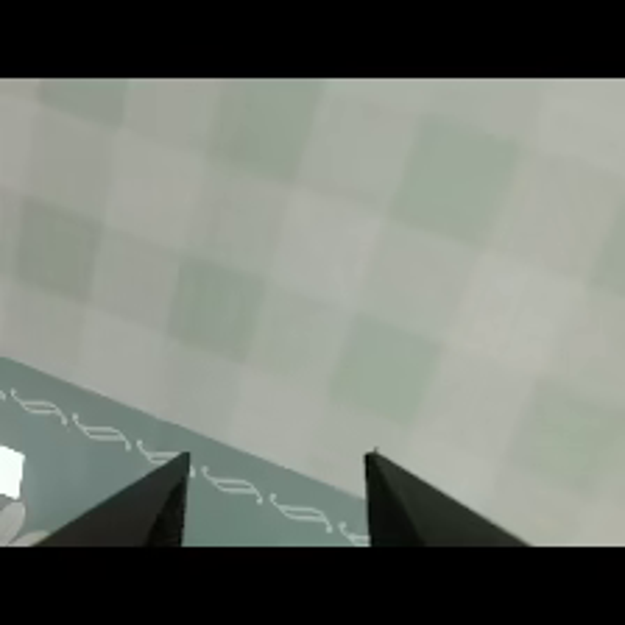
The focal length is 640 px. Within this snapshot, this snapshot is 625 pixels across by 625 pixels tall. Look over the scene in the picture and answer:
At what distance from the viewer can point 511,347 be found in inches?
10.18

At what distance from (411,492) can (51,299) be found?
0.680 feet

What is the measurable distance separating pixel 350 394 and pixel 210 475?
8.0cm

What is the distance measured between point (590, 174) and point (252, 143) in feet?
0.42

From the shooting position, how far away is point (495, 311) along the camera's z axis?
0.842ft

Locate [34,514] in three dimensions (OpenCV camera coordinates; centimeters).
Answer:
(-12.4, 8.8, 33.6)

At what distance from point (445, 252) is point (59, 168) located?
17.1cm

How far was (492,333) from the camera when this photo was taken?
0.26 meters

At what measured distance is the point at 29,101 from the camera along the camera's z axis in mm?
279

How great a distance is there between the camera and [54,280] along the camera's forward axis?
301 millimetres

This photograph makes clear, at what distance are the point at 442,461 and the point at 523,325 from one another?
68mm

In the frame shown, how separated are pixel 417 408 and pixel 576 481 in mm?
70

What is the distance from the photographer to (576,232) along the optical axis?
0.795ft

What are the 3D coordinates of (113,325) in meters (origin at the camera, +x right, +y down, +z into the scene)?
(-0.074, -0.011, 0.300)

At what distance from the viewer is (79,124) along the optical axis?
277 mm

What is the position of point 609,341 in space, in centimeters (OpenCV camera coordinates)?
(13.2, -0.2, 25.0)

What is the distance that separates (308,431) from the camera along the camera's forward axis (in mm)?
289

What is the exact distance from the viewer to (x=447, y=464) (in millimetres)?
276
